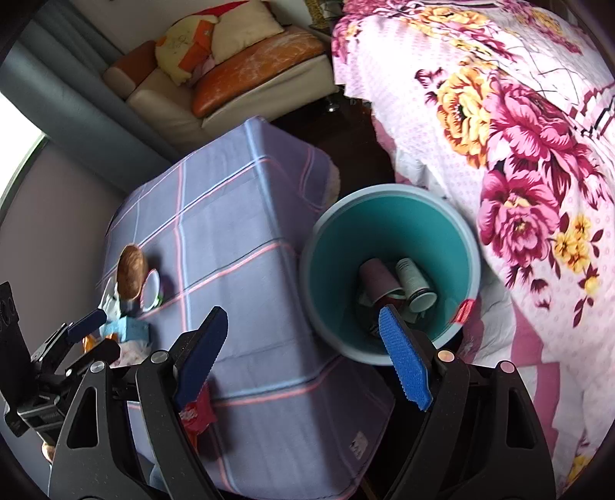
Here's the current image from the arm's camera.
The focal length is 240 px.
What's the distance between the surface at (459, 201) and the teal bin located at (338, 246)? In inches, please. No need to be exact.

The estimated distance from the teal bin located at (338, 246) to the surface at (459, 201) is 8 inches.

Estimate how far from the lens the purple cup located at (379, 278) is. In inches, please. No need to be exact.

From where the picture was taken, the purple cup located at (379, 278) is about 17 inches away.

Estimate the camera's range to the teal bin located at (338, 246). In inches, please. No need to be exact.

The distance between the lens and the teal bin located at (338, 246) is 15 inches.

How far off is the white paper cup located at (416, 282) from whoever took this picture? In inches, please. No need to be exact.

The distance from the camera to the white paper cup located at (416, 282) comes out to 16 inches.

